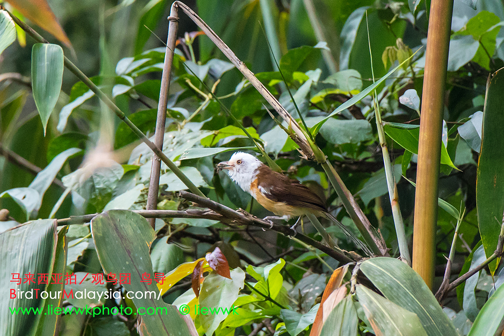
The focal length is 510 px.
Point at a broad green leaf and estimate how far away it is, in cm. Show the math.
Position in the image: (356, 98)
Edge pixels: (311, 132), (416, 53)
Size in pixels = √((416 − 311)² + (132 − 53)²) = 131 px
Actual size ≈ 17.0 cm
Distance = focal length × actual size ÷ size in pixels = 510 × 17.0 ÷ 131 = 66.2 cm
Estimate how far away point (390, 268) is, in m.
0.577
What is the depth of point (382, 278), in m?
0.569
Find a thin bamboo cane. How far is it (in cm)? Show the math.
Position in the image: (162, 111)
Edge pixels: (153, 228), (173, 6)
Size in pixels = √((173 − 153)² + (228 − 6)²) = 223 px
Actual size ≈ 33.2 cm
Distance = focal length × actual size ÷ size in pixels = 510 × 33.2 ÷ 223 = 75.9 cm
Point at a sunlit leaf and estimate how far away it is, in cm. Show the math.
Position in the image: (46, 77)
Edge pixels: (44, 133), (46, 43)
Size in pixels = √((46 − 44)² + (133 − 43)²) = 90 px
Actual size ≈ 11.2 cm
Distance = focal length × actual size ÷ size in pixels = 510 × 11.2 ÷ 90 = 63.5 cm
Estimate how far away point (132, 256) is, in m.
0.588
